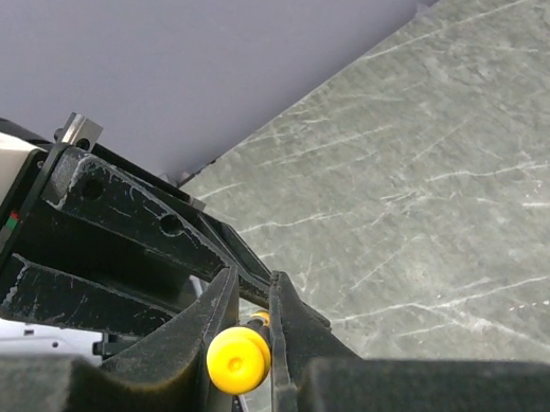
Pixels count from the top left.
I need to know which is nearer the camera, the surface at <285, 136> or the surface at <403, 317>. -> the surface at <403, 317>
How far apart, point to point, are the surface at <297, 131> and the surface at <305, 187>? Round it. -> 10 cm
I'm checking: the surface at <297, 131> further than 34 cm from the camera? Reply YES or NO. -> YES
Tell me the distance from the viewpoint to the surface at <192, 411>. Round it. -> 7 cm
